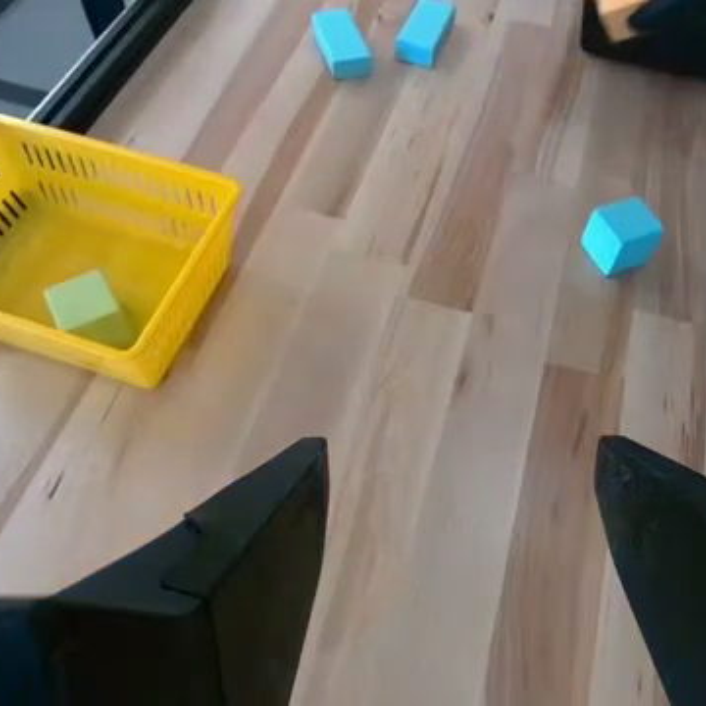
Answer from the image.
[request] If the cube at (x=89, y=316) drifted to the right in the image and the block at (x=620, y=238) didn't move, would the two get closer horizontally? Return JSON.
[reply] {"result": "yes"}
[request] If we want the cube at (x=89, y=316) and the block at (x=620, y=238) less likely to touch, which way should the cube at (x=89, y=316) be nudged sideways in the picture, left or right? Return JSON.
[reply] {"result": "left"}
